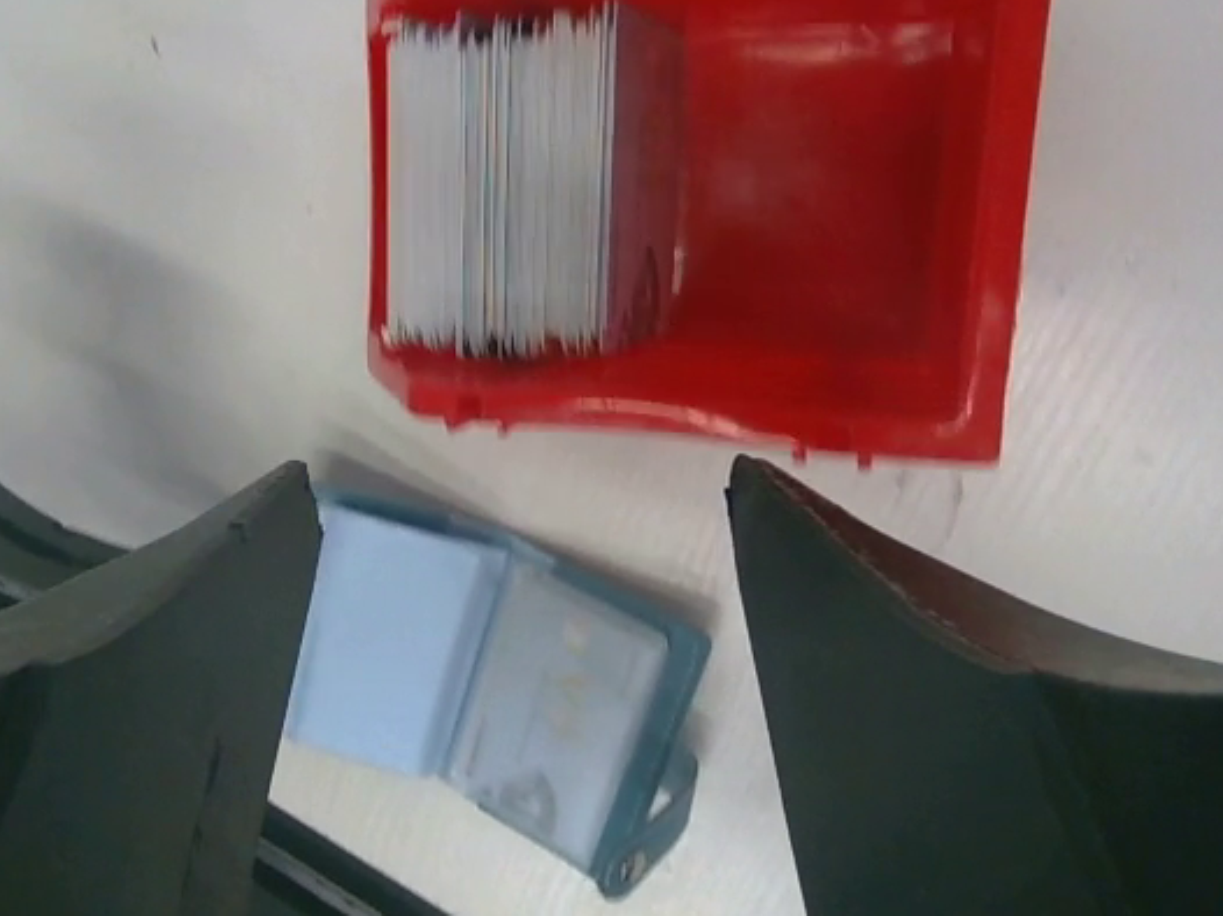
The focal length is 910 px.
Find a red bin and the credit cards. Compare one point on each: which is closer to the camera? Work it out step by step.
Red bin: at (833, 149), depth ≈ 26.5 cm
Credit cards: at (510, 184), depth ≈ 23.6 cm
Comparison: 23.6 < 26.5
Answer: credit cards
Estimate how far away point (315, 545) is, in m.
0.147
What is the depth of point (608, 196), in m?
0.231
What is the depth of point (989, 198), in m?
0.185
